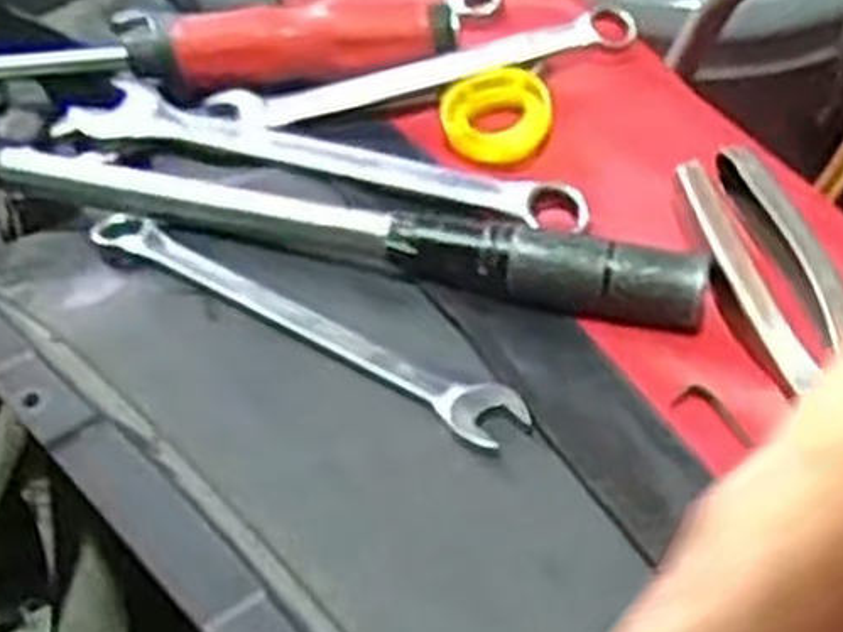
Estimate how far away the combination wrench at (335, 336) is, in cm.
43.7
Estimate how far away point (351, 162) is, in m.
0.490
